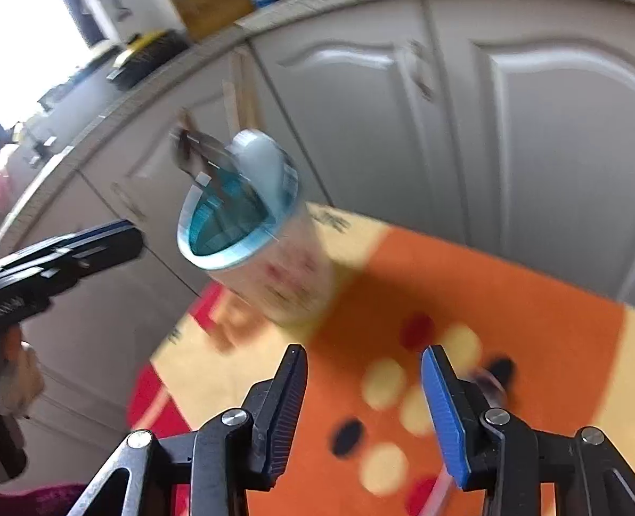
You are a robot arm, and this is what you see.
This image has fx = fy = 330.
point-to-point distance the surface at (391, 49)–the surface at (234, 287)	44.3 centimetres
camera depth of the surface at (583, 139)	32.7 centimetres
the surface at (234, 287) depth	27.1 centimetres
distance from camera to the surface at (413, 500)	17.9 centimetres
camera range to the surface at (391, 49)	44.7 centimetres
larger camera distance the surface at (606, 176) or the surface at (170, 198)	The surface at (170, 198)
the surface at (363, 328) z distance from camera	29.1 centimetres
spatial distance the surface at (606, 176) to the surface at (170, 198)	81.1 centimetres
